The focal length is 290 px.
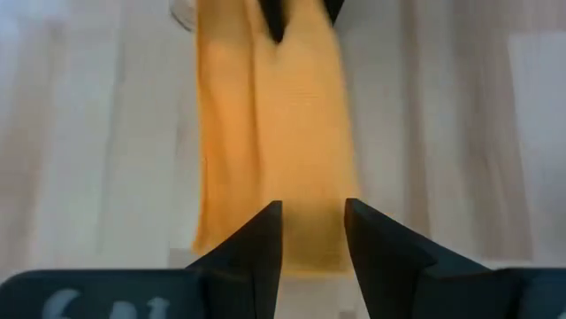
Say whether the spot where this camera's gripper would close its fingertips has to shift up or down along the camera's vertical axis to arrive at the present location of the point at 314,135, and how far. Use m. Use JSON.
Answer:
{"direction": "up", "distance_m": 0.031}

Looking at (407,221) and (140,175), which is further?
(140,175)

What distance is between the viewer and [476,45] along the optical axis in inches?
5.80

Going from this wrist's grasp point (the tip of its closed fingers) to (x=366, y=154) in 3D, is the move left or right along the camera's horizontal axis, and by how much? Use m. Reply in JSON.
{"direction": "right", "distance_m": 0.031}

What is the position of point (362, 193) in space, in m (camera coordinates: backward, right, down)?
(-0.143, 0.038, 0.015)

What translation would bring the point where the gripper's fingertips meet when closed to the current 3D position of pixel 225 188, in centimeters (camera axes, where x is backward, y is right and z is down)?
(-3.0, -3.9, -0.7)

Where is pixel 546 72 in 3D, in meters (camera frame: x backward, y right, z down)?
(-0.141, 0.130, -0.045)

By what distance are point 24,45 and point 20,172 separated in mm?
85

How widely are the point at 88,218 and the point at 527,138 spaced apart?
0.23m

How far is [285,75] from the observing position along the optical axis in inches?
5.29

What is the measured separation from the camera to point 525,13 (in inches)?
5.77

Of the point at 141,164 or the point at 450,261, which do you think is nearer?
the point at 450,261

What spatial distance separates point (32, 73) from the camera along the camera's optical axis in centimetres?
18.3

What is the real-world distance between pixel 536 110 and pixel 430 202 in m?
0.07

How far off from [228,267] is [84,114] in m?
0.17

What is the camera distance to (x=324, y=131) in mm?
128

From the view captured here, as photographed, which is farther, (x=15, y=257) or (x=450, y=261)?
(x=15, y=257)

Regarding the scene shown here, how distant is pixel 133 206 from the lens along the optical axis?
0.16m

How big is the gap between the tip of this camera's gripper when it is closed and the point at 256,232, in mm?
38

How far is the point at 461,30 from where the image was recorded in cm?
15.0

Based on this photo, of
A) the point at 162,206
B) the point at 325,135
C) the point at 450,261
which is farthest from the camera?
the point at 162,206

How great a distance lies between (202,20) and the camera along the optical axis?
0.15m

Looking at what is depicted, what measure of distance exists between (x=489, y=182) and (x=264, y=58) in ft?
0.40

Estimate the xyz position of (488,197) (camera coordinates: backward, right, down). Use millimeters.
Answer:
(-135, 97, 16)

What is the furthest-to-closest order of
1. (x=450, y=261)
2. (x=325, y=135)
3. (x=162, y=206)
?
(x=162, y=206) → (x=325, y=135) → (x=450, y=261)

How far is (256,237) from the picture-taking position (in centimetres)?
7.3

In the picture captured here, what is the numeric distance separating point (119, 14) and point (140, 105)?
0.214 feet
